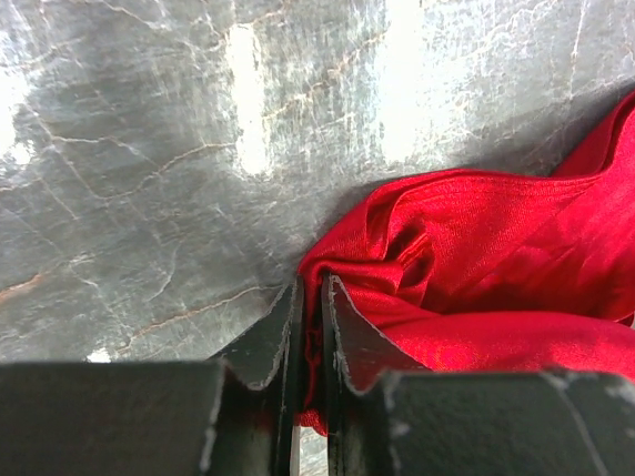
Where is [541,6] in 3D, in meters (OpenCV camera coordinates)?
(0.075, -0.077, 0.143)

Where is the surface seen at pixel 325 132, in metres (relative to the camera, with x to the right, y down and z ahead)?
(0.002, -0.032, 0.130)

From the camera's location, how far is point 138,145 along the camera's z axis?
0.109 metres

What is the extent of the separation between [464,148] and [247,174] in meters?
0.082

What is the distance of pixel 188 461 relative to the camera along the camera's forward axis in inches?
1.45

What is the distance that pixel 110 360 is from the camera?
0.441 ft

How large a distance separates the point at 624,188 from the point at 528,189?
6.7cm

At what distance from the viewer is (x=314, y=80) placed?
0.397ft

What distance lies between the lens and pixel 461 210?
166 mm

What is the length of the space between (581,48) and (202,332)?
0.171 meters

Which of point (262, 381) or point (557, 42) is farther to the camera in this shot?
point (557, 42)

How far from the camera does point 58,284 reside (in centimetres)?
11.7

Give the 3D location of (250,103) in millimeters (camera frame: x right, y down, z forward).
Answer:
(-18, -36, 116)

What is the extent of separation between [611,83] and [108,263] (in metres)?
0.200

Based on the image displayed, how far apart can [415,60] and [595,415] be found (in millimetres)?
121

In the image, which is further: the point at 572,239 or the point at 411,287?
the point at 572,239

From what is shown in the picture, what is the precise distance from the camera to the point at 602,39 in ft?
0.532

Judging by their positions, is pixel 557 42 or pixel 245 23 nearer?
pixel 245 23

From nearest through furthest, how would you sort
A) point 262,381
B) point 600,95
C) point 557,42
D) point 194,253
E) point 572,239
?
point 262,381
point 194,253
point 557,42
point 600,95
point 572,239

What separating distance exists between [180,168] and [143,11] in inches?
1.49

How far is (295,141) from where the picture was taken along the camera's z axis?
0.418 ft

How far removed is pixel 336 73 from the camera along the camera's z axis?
4.84 inches

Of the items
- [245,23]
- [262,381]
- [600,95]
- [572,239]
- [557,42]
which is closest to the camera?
[262,381]
